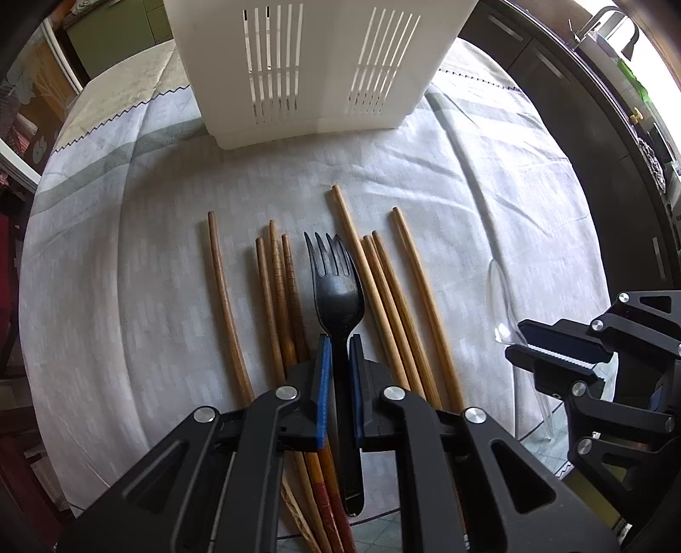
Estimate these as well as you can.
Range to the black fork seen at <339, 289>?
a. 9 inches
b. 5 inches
b. 5 inches
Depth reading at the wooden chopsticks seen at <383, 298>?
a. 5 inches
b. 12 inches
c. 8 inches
a. 5 inches
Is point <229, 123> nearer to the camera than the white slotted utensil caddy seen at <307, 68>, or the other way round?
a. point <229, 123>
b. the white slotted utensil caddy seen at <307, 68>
b. the white slotted utensil caddy seen at <307, 68>
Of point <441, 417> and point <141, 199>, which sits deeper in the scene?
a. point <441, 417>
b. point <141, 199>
b. point <141, 199>
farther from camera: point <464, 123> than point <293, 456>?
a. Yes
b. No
a. Yes
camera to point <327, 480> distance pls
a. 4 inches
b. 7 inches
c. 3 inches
a. 4 inches
